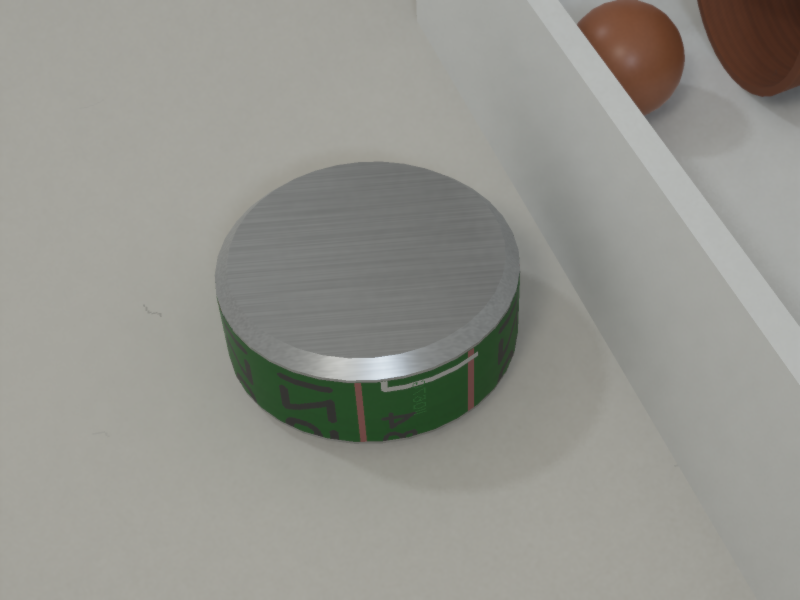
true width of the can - 8.1 cm
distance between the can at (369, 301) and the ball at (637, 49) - 13.5 cm
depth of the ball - 40.6 cm
